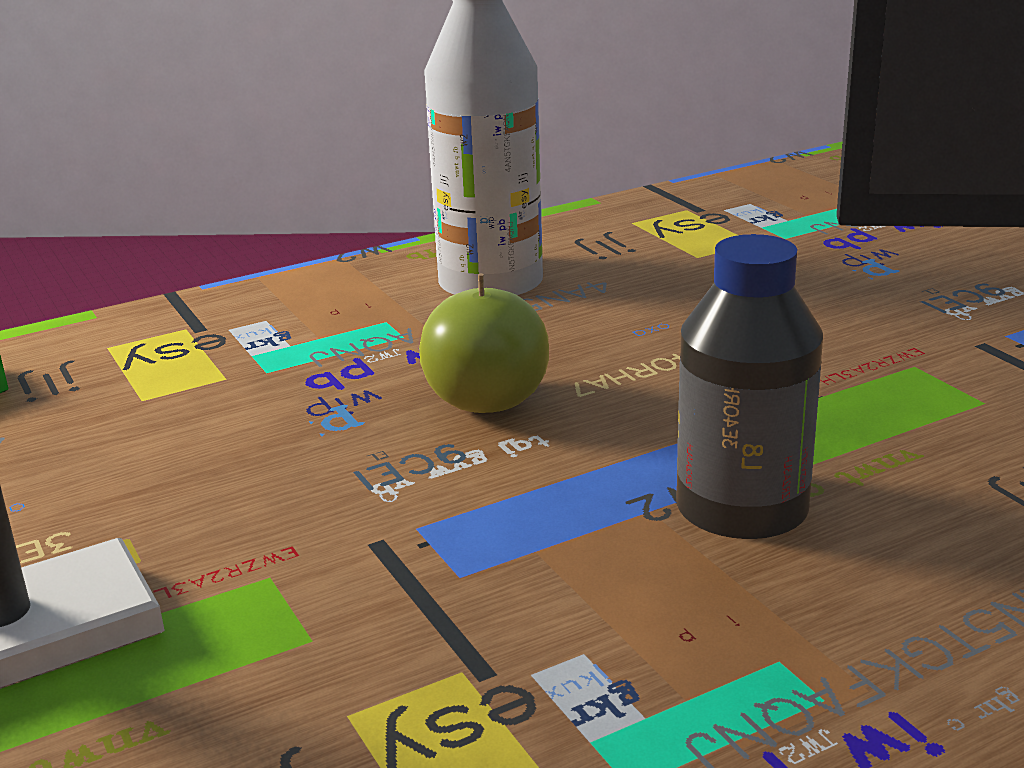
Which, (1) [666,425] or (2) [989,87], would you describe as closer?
(2) [989,87]

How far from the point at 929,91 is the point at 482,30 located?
0.30m

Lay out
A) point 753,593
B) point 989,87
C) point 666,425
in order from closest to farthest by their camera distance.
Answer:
1. point 989,87
2. point 753,593
3. point 666,425

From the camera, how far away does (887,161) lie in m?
0.43

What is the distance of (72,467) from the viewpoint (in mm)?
579

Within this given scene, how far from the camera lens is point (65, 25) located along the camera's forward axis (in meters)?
2.84

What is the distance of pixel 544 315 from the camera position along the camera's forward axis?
705 mm

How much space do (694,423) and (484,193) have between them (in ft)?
0.80

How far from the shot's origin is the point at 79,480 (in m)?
0.57

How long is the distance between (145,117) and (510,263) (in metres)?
2.42

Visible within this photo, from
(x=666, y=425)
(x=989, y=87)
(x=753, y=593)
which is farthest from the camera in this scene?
(x=666, y=425)

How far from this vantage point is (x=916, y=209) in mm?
439

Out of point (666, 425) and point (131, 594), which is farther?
point (666, 425)

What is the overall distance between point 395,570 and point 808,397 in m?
0.17

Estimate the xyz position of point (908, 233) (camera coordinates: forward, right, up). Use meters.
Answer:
(0.792, 0.240, 0.091)

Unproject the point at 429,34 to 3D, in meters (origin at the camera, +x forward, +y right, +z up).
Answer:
(2.807, -0.177, 0.751)

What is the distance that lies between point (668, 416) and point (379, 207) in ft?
8.07

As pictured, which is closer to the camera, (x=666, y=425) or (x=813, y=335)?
(x=813, y=335)

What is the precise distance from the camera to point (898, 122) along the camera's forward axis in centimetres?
42.6

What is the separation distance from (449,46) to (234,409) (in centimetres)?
21.9

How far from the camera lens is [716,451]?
0.50 m

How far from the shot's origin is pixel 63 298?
274.5cm

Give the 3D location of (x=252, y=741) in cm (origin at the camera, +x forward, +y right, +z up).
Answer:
(42.0, -8.3, -11.5)
